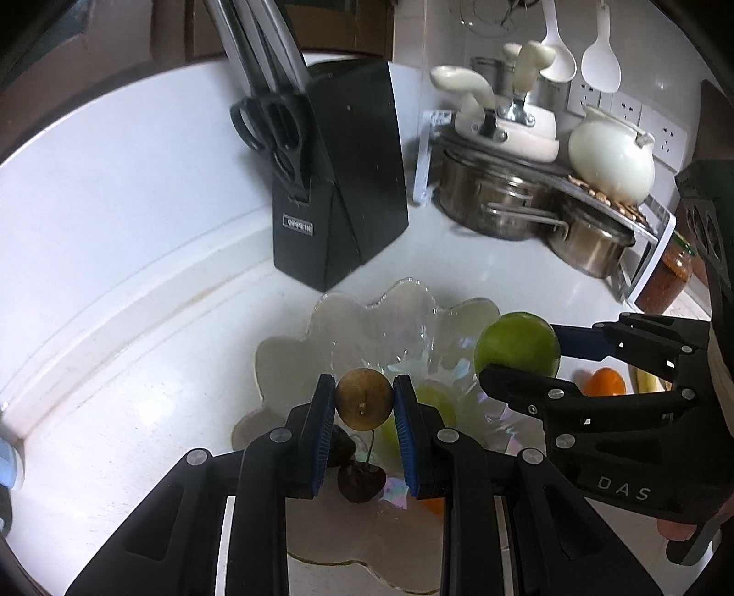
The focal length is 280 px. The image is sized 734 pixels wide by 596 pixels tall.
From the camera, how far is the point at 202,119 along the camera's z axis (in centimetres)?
18.9

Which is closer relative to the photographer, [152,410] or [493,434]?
[493,434]

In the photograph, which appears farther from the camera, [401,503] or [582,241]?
[582,241]

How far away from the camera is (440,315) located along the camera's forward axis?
211 mm

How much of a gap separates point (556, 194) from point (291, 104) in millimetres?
393

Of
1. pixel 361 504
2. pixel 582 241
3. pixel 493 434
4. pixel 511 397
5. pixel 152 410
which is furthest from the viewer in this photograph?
pixel 582 241

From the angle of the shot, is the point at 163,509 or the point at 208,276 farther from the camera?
the point at 208,276

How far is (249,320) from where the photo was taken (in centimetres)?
26.8

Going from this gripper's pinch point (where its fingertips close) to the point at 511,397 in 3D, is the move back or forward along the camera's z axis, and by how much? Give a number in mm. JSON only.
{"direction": "back", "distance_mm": 18}

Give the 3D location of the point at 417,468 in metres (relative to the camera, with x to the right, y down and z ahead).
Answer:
(0.014, 0.042, 0.067)

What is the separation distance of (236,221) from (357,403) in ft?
0.881

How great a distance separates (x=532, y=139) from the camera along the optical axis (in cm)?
28.6

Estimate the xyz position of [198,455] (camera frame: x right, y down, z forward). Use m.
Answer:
(-0.047, 0.041, 0.062)

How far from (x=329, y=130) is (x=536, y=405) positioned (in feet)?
0.712

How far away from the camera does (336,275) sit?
0.295 m

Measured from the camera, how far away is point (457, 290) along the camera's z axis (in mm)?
307

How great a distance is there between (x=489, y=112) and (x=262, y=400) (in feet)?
1.383

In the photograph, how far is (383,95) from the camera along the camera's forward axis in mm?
200

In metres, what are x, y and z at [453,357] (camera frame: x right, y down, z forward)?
(0.068, 0.035, 0.205)

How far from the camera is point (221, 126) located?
0.208 m

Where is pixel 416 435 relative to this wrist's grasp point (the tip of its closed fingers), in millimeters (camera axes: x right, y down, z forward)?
(16, 3, -52)

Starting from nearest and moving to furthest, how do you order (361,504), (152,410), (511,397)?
(511,397) → (361,504) → (152,410)

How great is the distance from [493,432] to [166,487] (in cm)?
18.7

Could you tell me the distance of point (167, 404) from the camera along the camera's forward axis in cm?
19.3

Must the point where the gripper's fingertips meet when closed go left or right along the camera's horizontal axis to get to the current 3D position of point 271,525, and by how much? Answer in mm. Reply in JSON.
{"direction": "left", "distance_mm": 19}

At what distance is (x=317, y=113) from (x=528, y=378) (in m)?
0.209

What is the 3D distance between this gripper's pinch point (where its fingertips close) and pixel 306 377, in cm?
6.5
